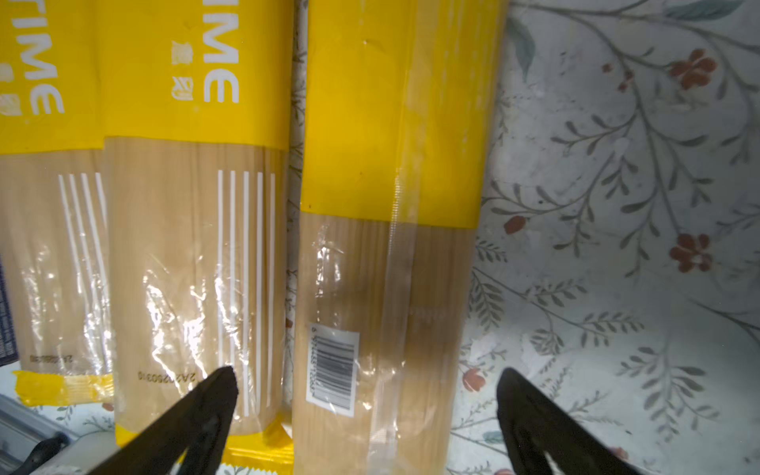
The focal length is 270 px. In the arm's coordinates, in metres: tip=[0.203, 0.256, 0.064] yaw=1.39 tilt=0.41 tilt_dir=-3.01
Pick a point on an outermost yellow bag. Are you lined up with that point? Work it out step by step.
Outermost yellow bag: at (386, 206)
Spot straight below the gripper: (370, 351)
Error right in the picture ≈ 0.007 m
Error up in the picture ≈ 0.059 m
Picture right, in the arm's axes = (cos(yaw), sin(yaw)) = (cos(1.39), sin(1.39)) = (0.180, 0.984)
Picture up, in the arm's axes = (-sin(yaw), cos(yaw)) = (-0.984, 0.180)
Move = error right × picture right + error up × picture up = 0.007 × (0.180, 0.984) + 0.059 × (-0.984, 0.180) = (-0.057, 0.018) m
New position = tip + move = (0.203, 0.256) + (-0.057, 0.018) = (0.146, 0.274) m
Length of the move = √((-0.057)² + 0.018²) = 0.060 m
Lined up (within 0.02 m)? 0.060 ≥ 0.02, so no
